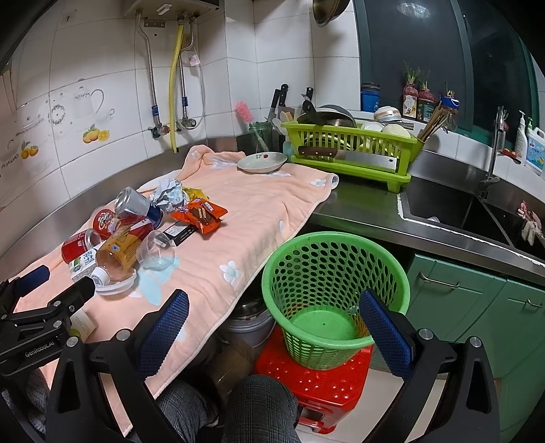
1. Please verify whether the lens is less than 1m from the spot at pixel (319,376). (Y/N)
Y.
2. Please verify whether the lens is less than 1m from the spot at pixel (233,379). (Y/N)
Y.
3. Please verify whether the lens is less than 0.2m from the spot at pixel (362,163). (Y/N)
N.
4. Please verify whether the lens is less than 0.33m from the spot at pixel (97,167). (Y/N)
N.
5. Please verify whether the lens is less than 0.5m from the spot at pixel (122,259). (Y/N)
Y.
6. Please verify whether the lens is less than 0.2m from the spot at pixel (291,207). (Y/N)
N.
